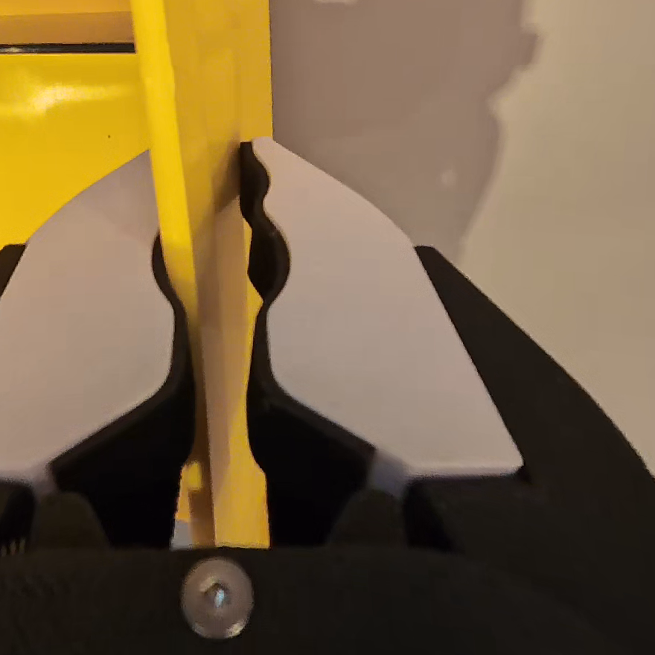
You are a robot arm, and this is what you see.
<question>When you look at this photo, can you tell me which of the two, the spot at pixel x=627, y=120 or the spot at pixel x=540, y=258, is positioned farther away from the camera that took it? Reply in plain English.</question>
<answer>Ranking the spot at pixel x=627, y=120 and the spot at pixel x=540, y=258 by depth, the farther comes out as the spot at pixel x=540, y=258.</answer>
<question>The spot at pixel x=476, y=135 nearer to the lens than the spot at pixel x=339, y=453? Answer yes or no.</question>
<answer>no</answer>
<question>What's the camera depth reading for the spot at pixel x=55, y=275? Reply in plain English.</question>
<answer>Measured from the camera, the spot at pixel x=55, y=275 is 0.085 metres away.</answer>
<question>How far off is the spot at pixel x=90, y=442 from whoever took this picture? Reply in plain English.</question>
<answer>Along the camera's viewing axis, the spot at pixel x=90, y=442 is 0.068 metres out.</answer>
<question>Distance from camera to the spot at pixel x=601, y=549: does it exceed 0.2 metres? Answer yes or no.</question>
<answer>no</answer>
